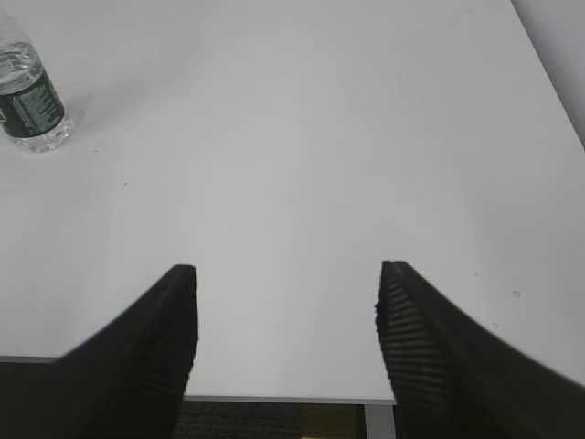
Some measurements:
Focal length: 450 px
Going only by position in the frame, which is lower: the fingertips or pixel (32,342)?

Pixel (32,342) is lower in the frame.

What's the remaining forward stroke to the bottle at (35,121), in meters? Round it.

Looks like 0.31 m.

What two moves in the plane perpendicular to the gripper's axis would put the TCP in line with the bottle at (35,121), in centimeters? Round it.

It's 22 cm to the left and 3 cm down.

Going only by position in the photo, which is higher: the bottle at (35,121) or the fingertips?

In the photo, the bottle at (35,121) appears higher than the fingertips.

